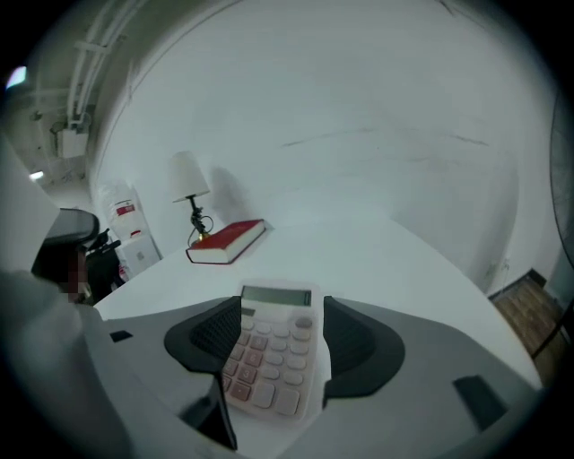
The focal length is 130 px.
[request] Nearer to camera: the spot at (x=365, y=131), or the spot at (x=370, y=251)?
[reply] the spot at (x=370, y=251)
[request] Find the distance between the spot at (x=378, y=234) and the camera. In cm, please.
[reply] 34.0 cm
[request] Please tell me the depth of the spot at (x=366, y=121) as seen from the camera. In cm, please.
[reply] 34.7 cm
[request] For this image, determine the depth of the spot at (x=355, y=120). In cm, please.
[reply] 35.5 cm
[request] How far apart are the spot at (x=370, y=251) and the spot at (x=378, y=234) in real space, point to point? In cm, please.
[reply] 10.1 cm
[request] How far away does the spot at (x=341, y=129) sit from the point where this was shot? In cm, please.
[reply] 38.1 cm
